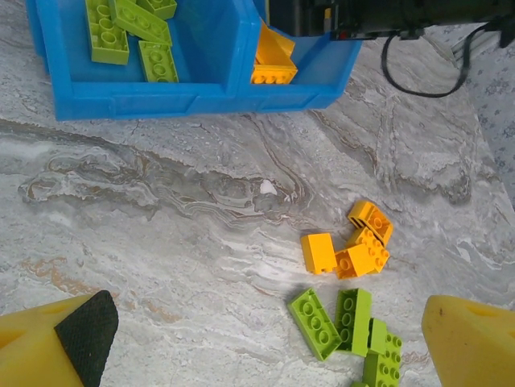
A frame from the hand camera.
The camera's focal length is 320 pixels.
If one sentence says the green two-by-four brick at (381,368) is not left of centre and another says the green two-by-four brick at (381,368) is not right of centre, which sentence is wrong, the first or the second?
the second

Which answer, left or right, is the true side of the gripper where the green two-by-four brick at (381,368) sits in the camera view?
right

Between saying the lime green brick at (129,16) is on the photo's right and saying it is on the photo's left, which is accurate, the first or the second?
the second

